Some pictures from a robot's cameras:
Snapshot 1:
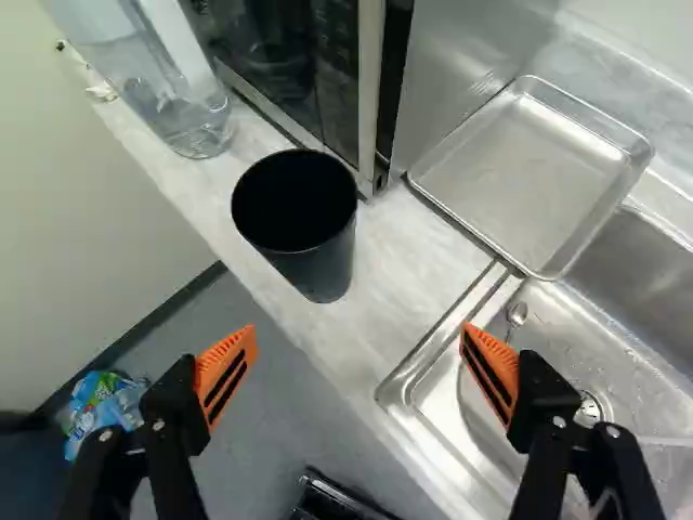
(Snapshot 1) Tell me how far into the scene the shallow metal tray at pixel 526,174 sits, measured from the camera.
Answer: Roughly 15.2 inches from the viewpoint.
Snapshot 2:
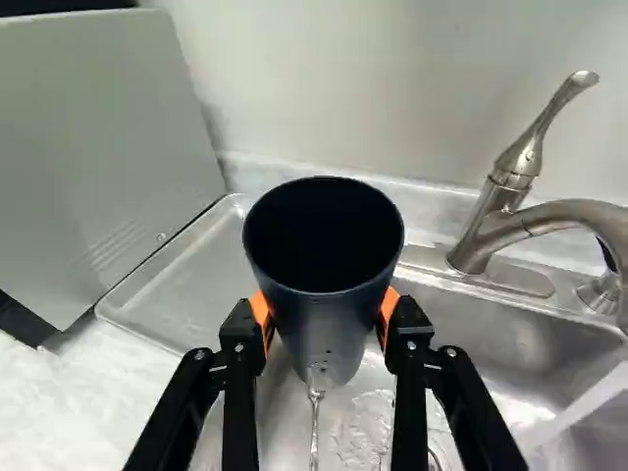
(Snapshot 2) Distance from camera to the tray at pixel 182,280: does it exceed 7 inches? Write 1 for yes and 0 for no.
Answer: 1
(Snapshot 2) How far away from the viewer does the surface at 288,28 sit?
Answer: The camera is 13.5 inches from the surface at 288,28.
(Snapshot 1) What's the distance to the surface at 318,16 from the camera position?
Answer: Somewhere near 7.8 inches.
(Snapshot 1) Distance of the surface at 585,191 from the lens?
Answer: Looks like 14.6 inches.
